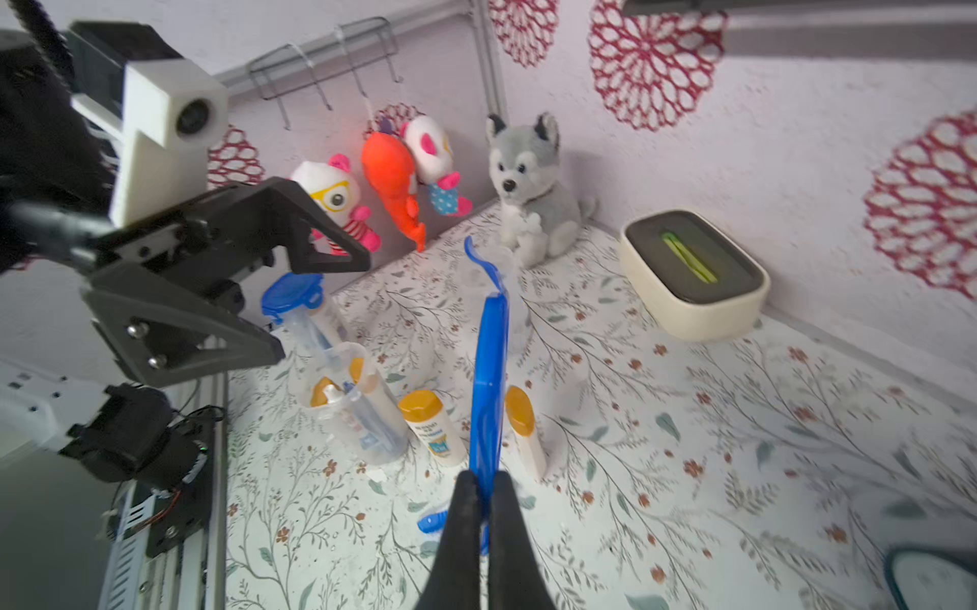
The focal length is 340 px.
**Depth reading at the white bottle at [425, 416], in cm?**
34.0 centimetres

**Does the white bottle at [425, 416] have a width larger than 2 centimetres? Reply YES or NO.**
YES

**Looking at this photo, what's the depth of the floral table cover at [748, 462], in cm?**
34.3 centimetres

